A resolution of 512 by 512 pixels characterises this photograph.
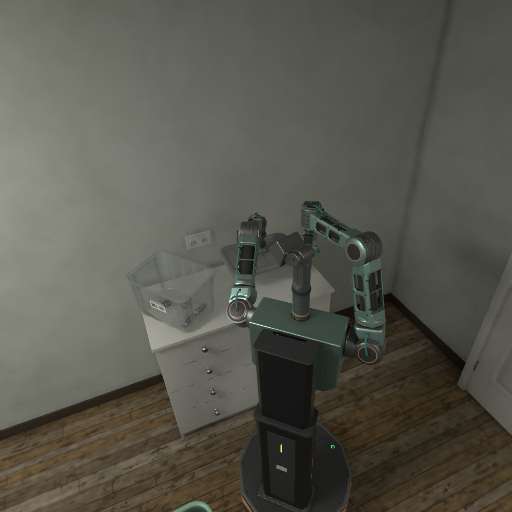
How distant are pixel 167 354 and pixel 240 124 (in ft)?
3.91

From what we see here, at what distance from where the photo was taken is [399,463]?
2184 millimetres

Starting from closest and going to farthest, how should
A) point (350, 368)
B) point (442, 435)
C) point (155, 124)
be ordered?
point (155, 124) < point (442, 435) < point (350, 368)

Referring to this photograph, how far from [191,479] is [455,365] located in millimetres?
1880

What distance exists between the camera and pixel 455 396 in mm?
2500

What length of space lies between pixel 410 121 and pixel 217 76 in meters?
1.24

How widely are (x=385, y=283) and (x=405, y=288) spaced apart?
0.526ft

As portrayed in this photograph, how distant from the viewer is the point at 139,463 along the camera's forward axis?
2.26 meters

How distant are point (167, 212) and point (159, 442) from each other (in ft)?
4.59

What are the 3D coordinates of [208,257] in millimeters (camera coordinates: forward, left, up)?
(2293, 280, -9)

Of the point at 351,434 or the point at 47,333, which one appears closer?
the point at 47,333

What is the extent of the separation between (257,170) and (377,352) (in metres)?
1.19

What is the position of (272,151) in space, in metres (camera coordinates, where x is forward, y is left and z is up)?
(2.081, -0.088, 0.559)

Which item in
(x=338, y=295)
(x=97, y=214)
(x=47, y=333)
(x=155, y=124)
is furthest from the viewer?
(x=338, y=295)

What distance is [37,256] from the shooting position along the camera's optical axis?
74.51 inches

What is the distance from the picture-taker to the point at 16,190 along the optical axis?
5.573 ft

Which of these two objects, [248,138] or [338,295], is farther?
[338,295]

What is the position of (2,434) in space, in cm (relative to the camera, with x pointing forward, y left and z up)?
(239.5, 156.0, -109.9)

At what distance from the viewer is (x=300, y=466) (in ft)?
5.07

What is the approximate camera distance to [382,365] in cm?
272.1

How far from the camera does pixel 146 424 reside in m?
2.45

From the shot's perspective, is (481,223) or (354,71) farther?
(481,223)

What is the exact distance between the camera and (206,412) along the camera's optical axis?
7.516 feet
